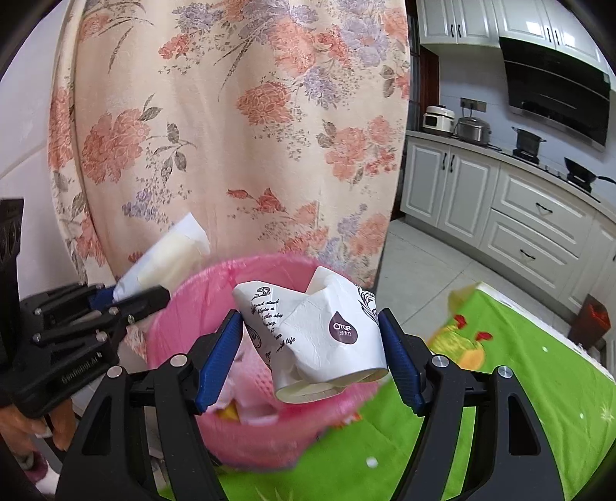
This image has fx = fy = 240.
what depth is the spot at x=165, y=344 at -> approx. 21.4 cm
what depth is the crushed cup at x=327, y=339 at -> approx. 8.8 cm
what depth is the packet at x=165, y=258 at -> approx. 14.8 cm
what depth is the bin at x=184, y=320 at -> approx. 26.9 cm
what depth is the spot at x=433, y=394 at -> approx. 6.0 cm
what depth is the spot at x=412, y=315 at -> approx. 110.6 cm
